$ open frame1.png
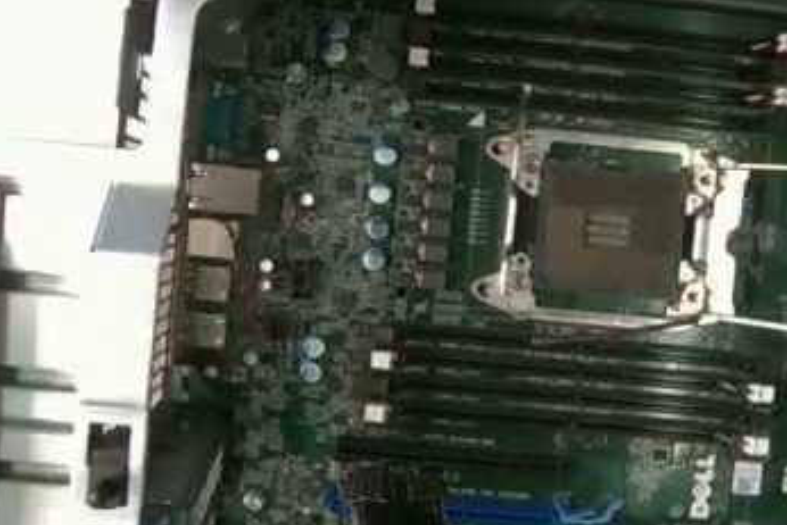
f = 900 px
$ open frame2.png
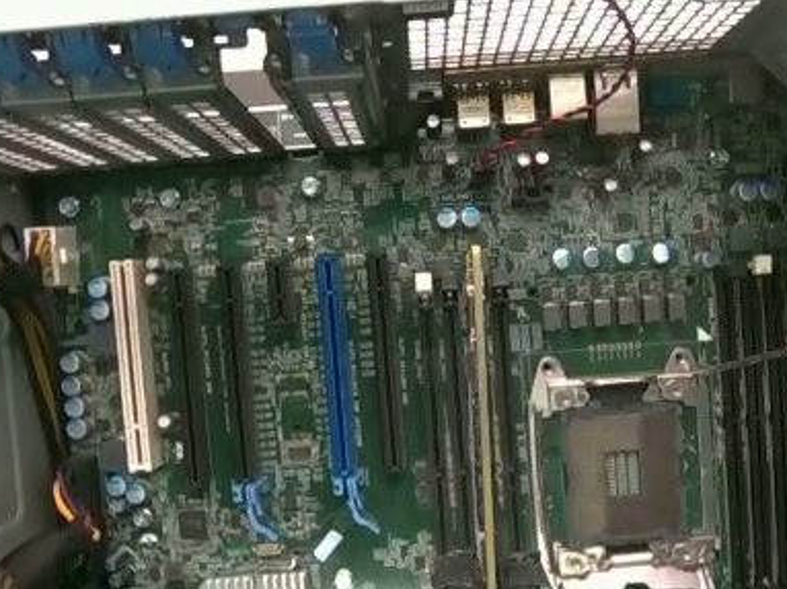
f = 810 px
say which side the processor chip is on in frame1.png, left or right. right
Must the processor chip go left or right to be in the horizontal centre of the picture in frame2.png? left
